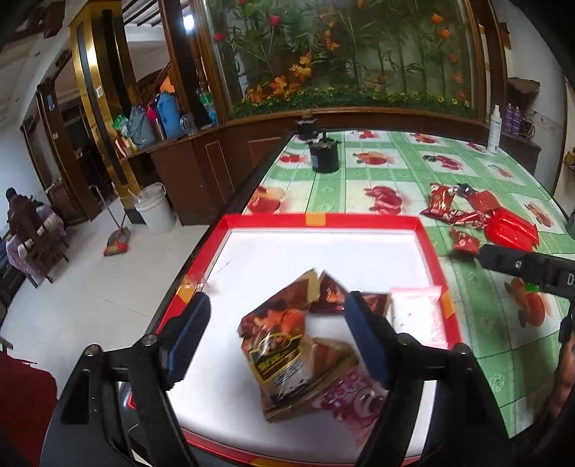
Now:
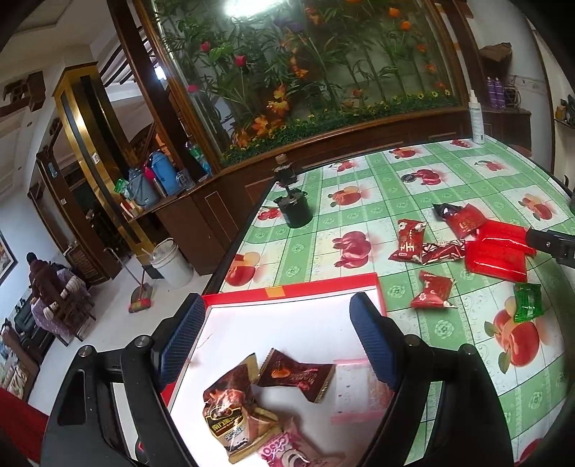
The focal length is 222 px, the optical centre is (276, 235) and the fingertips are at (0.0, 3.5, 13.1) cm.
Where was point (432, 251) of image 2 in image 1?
[459, 215]
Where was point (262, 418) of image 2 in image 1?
[331, 347]
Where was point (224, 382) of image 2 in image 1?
[282, 300]
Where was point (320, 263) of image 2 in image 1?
[353, 205]
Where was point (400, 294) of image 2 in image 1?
[434, 244]
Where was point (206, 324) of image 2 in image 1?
[224, 248]
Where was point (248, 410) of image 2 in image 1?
[311, 338]
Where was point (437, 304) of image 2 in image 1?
[474, 253]
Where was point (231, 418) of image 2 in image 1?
[283, 353]
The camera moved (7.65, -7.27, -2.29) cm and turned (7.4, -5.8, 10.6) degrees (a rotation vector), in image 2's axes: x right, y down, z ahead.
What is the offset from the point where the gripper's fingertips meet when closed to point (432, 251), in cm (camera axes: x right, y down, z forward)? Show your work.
Match in image 1: (459, 215)
Lens distortion: too large to triangulate
Depth by eye ≈ 24.2 cm
Right of the camera ≈ 20.8 cm
Down from the camera ≈ 2.1 cm
Offset = (right, down, depth) − fingertips = (20.8, 2.1, 24.2) − (0.0, 3.5, 13.1) = (20.8, -1.4, 11.1) cm
Is that point where the fingertips would close? no
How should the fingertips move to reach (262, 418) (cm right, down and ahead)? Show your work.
Match in image 1: (331, 347)
Lens distortion: too large to triangulate
Depth by eye ≈ 14.2 cm
Right of the camera ≈ -1.3 cm
Down from the camera ≈ 15.7 cm
Offset = (right, down, depth) − fingertips = (-1.3, 15.7, 14.2) − (0.0, 3.5, 13.1) = (-1.3, 12.2, 1.1) cm
Is that point where the fingertips would close? no
